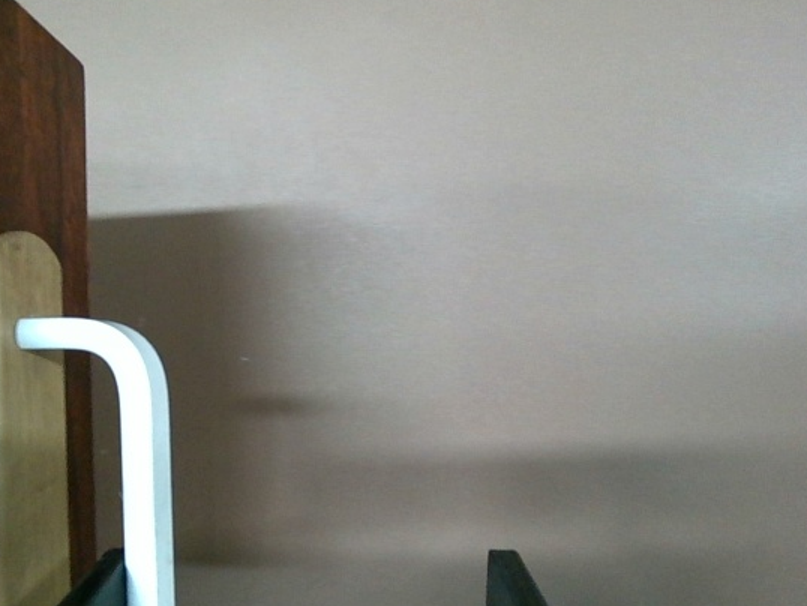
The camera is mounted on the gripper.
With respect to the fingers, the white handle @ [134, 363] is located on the left.
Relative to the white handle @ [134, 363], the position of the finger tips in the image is lower.
